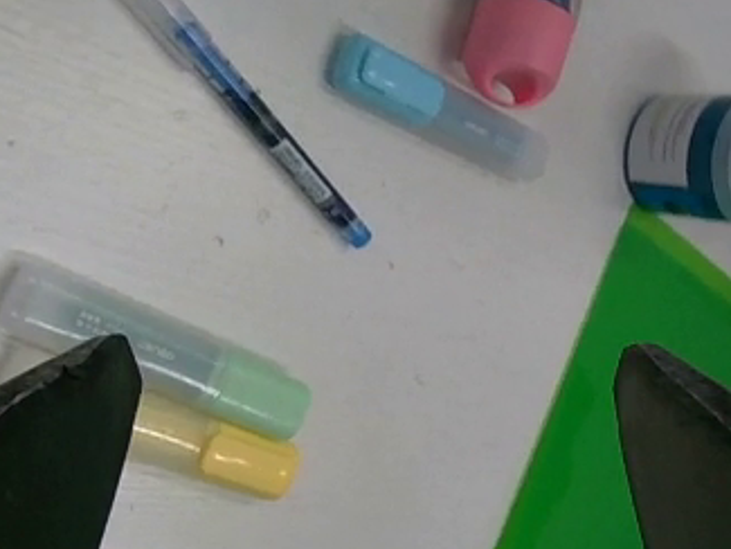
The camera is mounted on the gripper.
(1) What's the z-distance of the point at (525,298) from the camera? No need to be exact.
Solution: 43 cm
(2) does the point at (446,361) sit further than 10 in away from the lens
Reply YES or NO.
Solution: YES
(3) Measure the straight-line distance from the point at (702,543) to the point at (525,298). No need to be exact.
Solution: 33 cm
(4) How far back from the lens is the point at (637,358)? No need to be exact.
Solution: 14 cm
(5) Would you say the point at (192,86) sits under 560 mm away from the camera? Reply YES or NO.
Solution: YES
